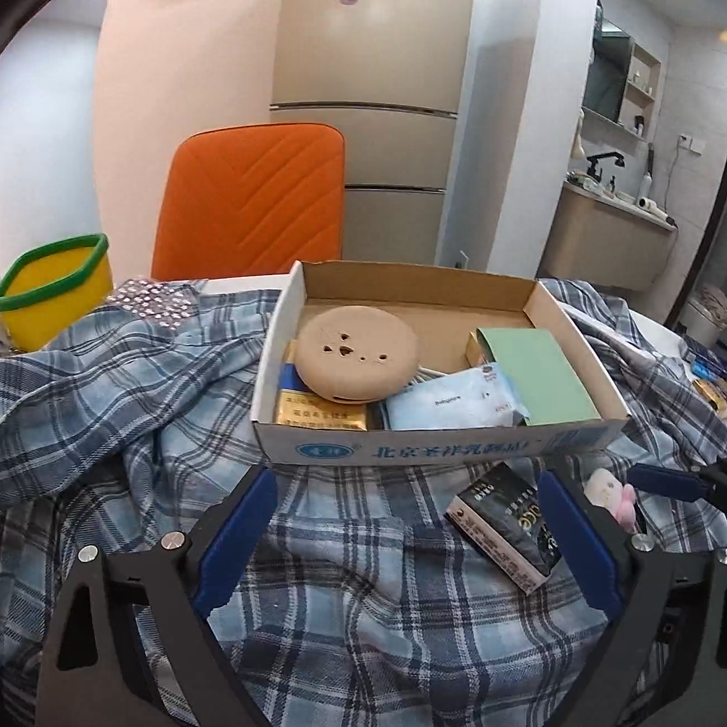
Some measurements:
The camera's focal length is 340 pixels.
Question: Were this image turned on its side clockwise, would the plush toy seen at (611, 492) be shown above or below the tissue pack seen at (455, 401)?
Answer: below

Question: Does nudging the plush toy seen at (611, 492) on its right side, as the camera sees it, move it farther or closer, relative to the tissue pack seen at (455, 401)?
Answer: closer

